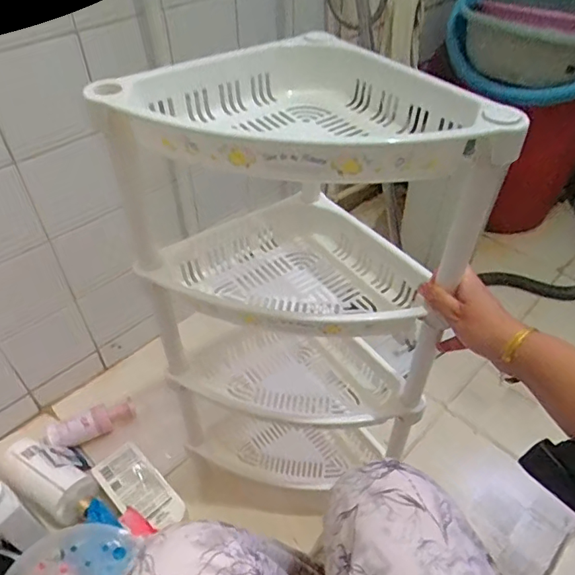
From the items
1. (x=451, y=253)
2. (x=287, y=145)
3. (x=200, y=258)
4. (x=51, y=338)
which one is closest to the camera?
(x=287, y=145)

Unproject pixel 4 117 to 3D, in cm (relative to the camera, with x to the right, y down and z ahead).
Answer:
(-41.9, -25.2, 72.3)

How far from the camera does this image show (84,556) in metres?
0.759

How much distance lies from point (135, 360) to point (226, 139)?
874 millimetres

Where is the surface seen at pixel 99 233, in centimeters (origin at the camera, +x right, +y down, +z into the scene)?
(-35.9, -10.3, 93.3)

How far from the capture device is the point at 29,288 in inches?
35.60

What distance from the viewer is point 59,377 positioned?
3.497 ft

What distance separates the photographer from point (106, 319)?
3.507ft

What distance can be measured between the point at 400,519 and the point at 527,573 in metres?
0.608

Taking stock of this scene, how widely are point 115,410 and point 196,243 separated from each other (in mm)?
548

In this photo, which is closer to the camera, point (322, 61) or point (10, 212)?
point (322, 61)

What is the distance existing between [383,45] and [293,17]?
395 mm

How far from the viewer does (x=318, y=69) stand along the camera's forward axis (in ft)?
1.771

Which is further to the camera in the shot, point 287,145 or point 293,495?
point 293,495

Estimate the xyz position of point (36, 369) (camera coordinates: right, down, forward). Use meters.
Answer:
(-0.519, 0.170, 1.011)

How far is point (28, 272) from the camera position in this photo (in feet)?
2.896

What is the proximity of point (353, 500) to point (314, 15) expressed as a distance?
1070 millimetres

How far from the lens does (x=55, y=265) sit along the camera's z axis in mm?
915

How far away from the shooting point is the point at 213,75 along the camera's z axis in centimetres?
50.8

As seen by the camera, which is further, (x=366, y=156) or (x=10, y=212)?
(x=10, y=212)

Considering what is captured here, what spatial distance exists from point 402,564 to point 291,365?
46.7cm

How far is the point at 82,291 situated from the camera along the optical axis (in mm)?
987

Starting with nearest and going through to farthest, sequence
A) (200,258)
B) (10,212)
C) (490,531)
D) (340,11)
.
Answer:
(200,258)
(10,212)
(490,531)
(340,11)
